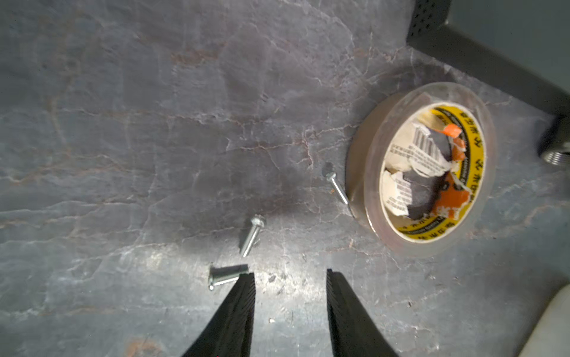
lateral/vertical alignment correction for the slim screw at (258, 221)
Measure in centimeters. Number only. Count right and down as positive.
[-1.7, -1.4]

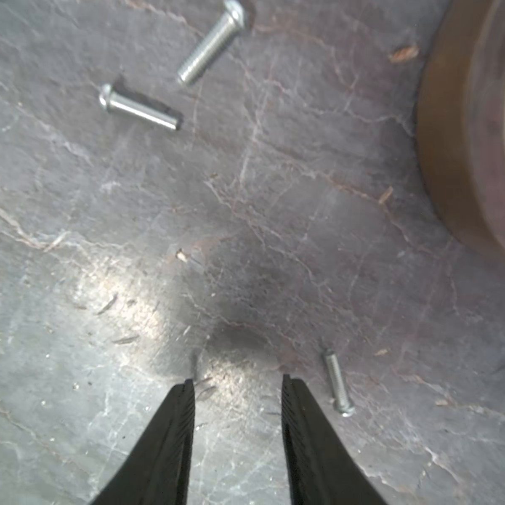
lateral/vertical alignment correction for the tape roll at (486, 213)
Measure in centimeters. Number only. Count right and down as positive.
[6.7, -6.0]

